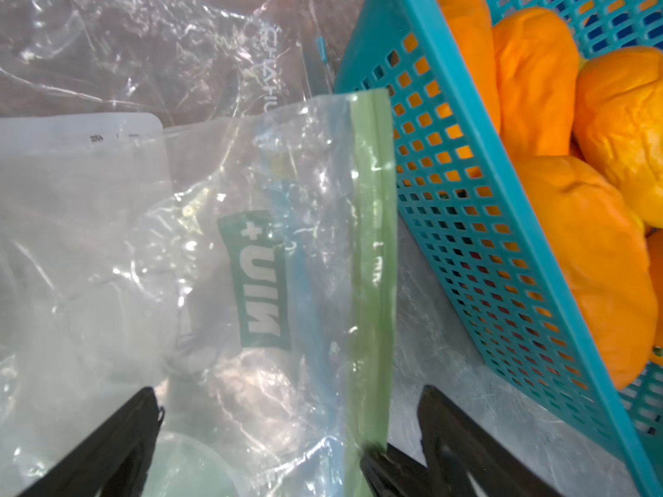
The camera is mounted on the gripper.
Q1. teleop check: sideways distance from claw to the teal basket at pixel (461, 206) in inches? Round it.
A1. 4 inches to the right

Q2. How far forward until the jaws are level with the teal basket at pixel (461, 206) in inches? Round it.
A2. roughly 3 inches

